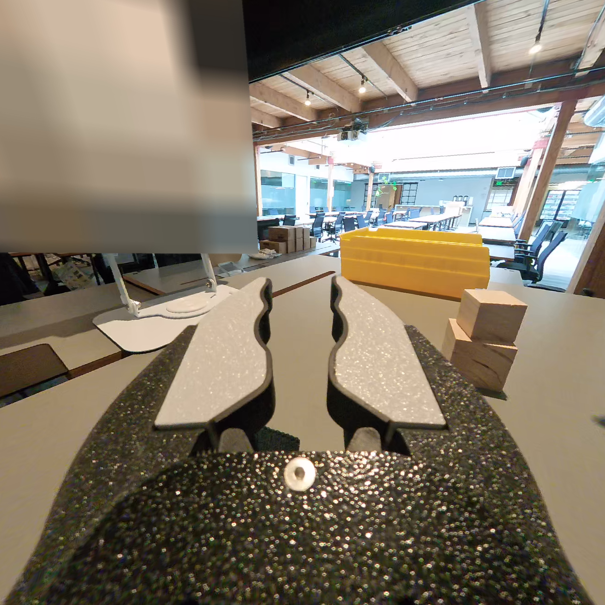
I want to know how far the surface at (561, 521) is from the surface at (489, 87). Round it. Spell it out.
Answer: Six hundred twenty-two centimetres
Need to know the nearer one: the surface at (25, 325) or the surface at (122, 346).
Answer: The surface at (122, 346)
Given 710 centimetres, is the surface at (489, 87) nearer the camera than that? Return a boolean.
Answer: True
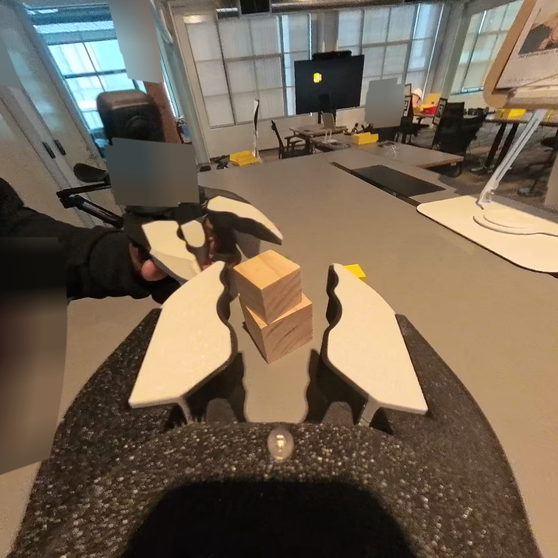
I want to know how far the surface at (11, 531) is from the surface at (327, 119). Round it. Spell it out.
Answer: Four hundred fourteen centimetres
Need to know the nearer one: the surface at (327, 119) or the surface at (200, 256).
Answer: The surface at (200, 256)
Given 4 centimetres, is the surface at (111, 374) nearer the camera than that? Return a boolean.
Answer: False
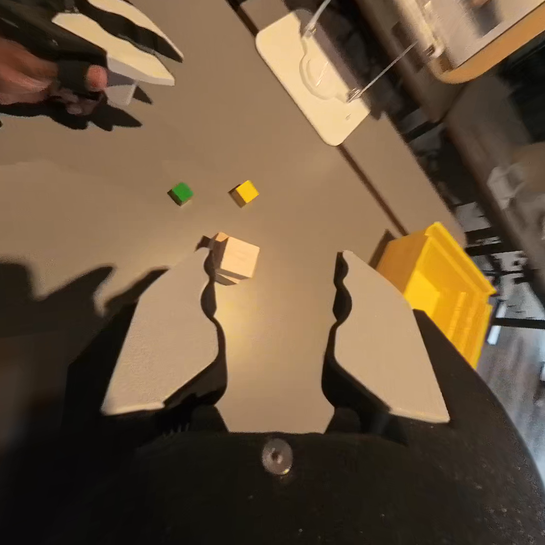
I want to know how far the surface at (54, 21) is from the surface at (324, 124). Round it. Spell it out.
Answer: Forty centimetres
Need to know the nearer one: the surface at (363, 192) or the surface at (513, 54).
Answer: The surface at (363, 192)
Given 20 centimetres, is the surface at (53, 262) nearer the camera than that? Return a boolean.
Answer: False
